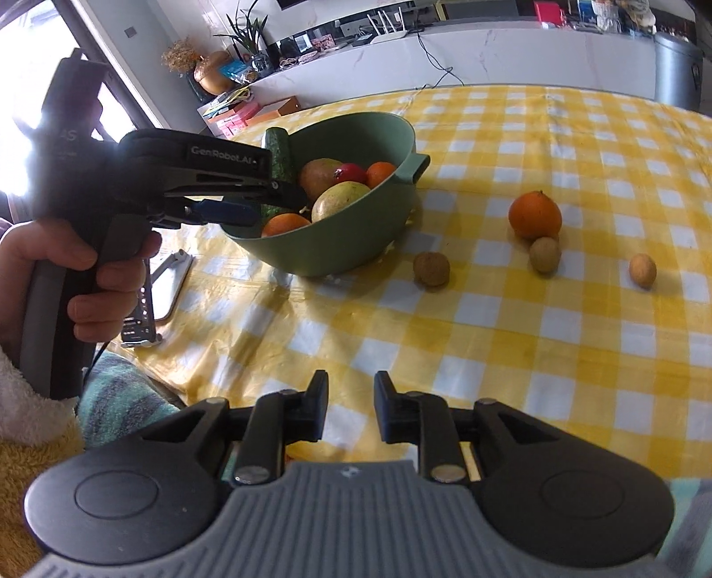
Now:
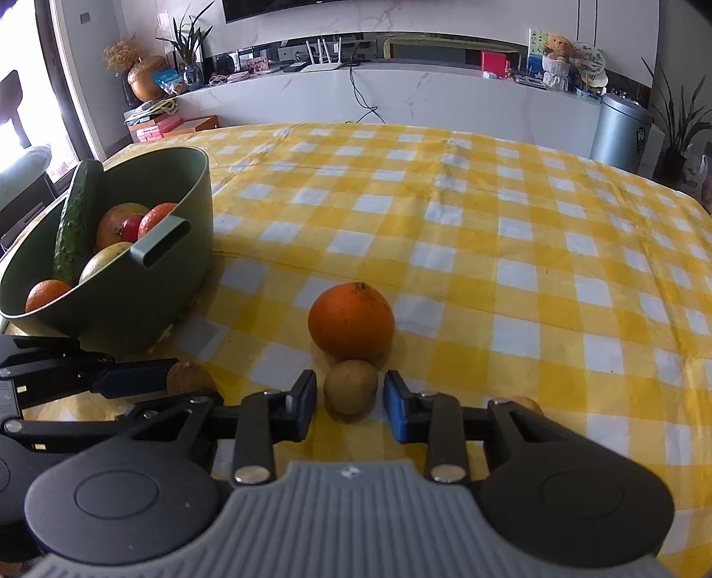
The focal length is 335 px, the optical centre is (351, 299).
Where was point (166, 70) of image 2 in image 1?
[231, 62]
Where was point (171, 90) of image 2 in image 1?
[243, 80]
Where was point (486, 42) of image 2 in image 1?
out of view
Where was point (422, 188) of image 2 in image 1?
[542, 134]
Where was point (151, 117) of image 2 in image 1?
[230, 107]
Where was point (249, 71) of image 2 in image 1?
[317, 50]
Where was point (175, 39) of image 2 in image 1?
[234, 33]
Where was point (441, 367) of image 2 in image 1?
[590, 243]
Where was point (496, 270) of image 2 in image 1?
[607, 187]
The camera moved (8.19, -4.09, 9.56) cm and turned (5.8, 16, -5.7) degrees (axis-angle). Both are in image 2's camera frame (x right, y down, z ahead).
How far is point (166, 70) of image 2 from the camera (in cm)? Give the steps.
In image 1: (231, 62)
Lens distortion: too large to triangulate
Depth by eye ≈ 161.5 cm
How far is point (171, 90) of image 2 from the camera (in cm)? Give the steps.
In image 1: (243, 80)
Lens distortion: too large to triangulate
Depth by eye ≈ 163.0 cm
